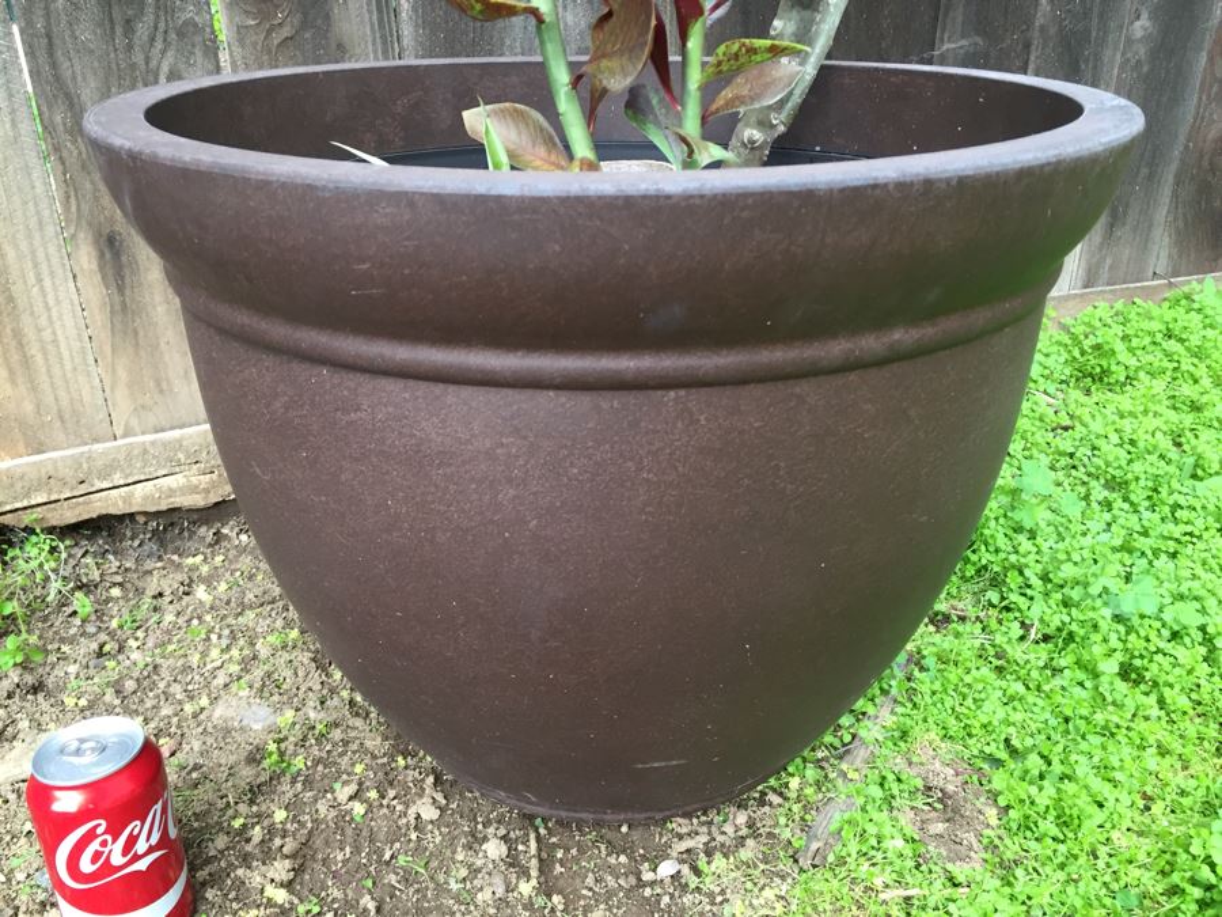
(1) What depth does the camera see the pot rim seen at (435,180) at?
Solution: 0.747 meters
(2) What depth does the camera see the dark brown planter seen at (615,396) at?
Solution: 0.805 meters
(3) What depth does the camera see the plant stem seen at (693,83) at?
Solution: 0.975 meters
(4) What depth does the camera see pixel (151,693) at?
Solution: 1.280 meters
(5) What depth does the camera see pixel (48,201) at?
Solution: 1.336 meters
